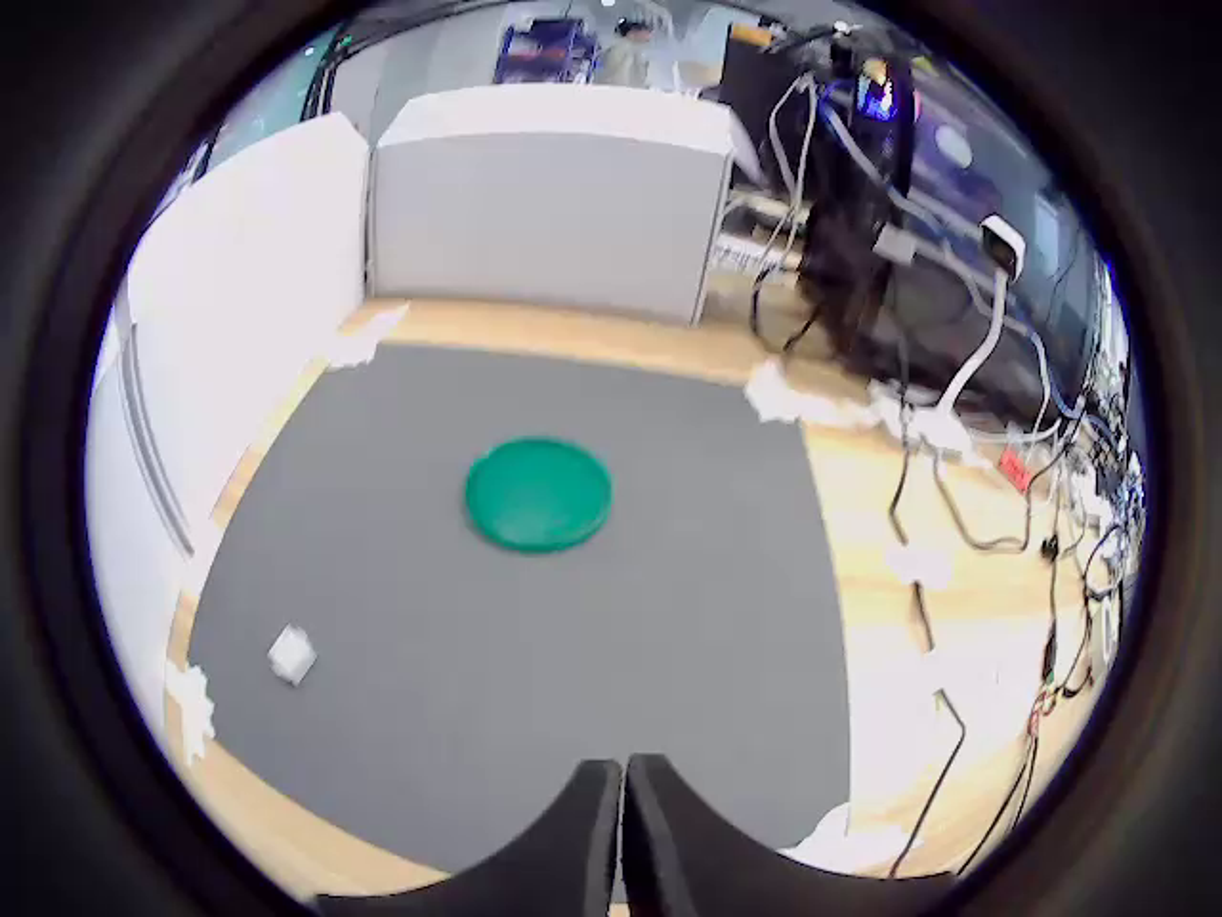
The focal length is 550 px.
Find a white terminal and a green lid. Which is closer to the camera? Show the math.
White terminal: pixel (291, 654), depth: about 19.7 cm
Green lid: pixel (541, 497), depth: about 31.2 cm
Depths: 19.7 < 31.2
Closer to the camera: white terminal
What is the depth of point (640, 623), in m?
0.264
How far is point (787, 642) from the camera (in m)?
0.261
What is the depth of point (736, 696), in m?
0.237
